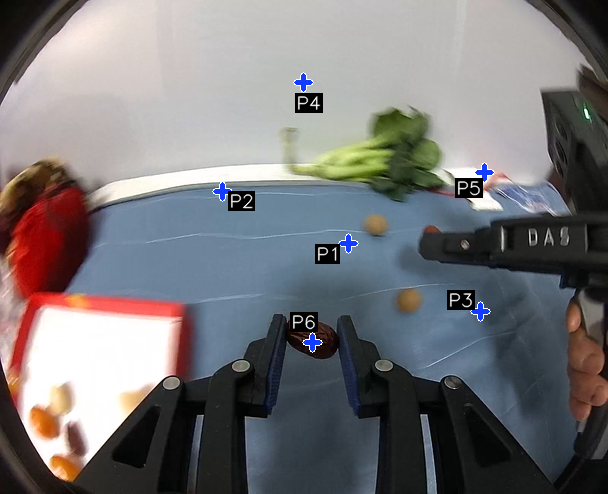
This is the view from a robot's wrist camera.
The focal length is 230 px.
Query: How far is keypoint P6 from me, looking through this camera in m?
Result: 0.115 m.
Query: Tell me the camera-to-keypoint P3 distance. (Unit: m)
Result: 0.184 m.
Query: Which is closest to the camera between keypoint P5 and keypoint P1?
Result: Keypoint P1.
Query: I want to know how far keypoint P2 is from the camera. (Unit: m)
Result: 0.276 m.
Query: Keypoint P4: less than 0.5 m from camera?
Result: Yes.
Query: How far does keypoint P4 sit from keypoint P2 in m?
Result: 0.179 m.
